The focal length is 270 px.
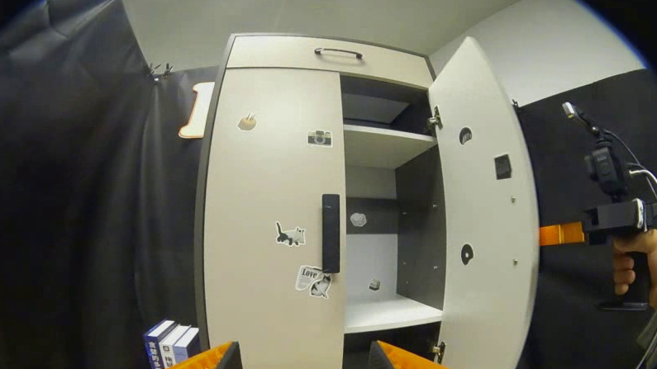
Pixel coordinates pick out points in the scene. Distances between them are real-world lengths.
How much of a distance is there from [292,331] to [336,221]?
237mm

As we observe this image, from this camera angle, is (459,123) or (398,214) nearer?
(459,123)

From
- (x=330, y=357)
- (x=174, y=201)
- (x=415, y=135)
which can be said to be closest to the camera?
(x=330, y=357)

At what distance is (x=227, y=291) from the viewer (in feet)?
1.272

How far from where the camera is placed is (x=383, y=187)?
2.768 feet

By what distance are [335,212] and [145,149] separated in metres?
0.851

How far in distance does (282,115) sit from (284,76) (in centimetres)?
11.9

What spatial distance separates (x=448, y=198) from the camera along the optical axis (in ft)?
1.775

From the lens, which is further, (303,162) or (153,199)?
(153,199)

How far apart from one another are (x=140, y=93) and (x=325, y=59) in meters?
0.761

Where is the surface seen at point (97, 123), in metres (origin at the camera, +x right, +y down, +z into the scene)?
(-0.654, -0.249, 0.533)

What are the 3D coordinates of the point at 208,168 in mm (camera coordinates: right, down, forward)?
(-211, -38, 437)

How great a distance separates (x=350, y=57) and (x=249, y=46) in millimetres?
239

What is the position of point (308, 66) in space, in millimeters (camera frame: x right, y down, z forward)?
(-38, -307, 545)

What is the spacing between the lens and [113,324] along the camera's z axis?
1.630ft

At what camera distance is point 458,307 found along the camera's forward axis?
0.441 meters

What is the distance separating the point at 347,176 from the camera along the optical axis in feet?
2.713

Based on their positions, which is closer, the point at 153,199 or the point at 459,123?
the point at 459,123

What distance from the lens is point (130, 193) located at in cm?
73.7

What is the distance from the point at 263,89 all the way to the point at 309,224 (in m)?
0.326

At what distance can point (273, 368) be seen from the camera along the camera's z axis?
1.210ft

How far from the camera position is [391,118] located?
829 mm

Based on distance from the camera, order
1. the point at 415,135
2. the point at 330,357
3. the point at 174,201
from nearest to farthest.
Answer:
1. the point at 330,357
2. the point at 415,135
3. the point at 174,201
